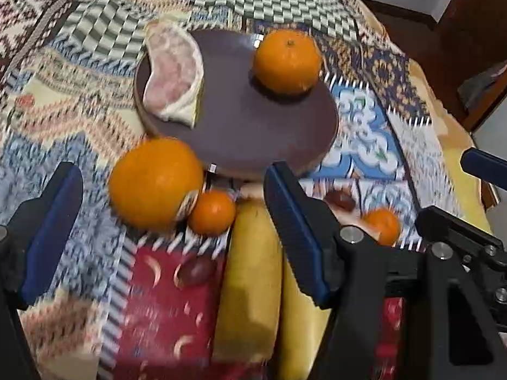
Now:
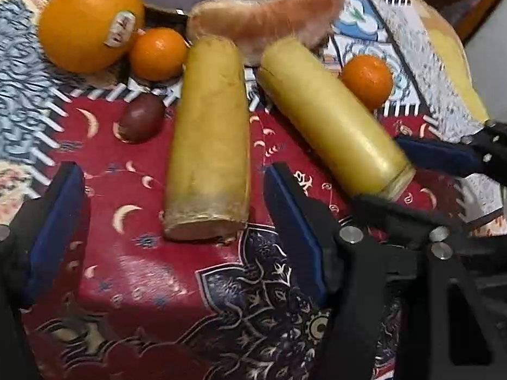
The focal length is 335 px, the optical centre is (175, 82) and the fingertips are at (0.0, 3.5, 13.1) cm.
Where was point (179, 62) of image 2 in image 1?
[229, 224]
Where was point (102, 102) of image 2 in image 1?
[164, 253]
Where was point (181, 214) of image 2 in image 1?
[225, 352]
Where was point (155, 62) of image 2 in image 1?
[211, 225]
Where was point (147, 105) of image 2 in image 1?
[204, 265]
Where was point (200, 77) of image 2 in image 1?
[248, 250]
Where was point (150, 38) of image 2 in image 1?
[208, 202]
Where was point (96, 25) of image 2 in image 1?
[168, 206]
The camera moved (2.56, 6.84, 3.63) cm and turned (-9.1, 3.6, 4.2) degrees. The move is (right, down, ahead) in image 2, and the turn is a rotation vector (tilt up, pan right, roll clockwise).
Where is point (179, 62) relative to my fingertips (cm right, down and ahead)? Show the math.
Match in image 1: (229, 224)
Lens distortion: too large to triangulate
Depth by eye ≈ 18.2 cm
Right of the camera = (x - centre x) × depth / focal length = (179 - 175) × 18.2 / 335 = 0.2 cm
Down from the camera = (y - centre y) × depth / focal length = (62 - 82) × 18.2 / 335 = -1.1 cm
Offset = (right, down, depth) - fingertips = (0.2, -1.1, 18.2) - (0.0, 3.5, 13.1) = (0.2, -4.6, 5.1) cm
If I closed now, would that point be between the fingertips? no
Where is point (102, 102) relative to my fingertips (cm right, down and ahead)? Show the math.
Match in image 1: (164, 253)
Lens distortion: too large to triangulate
Depth by eye ≈ 17.6 cm
Right of the camera = (x - centre x) × depth / focal length = (102 - 175) × 17.6 / 335 = -3.8 cm
Down from the camera = (y - centre y) × depth / focal length = (102 - 82) × 17.6 / 335 = 1.1 cm
Offset = (right, down, depth) - fingertips = (-3.8, 1.1, 17.6) - (0.0, 3.5, 13.1) = (-3.8, -2.4, 4.5) cm
If I closed now, would that point be between the fingertips? no
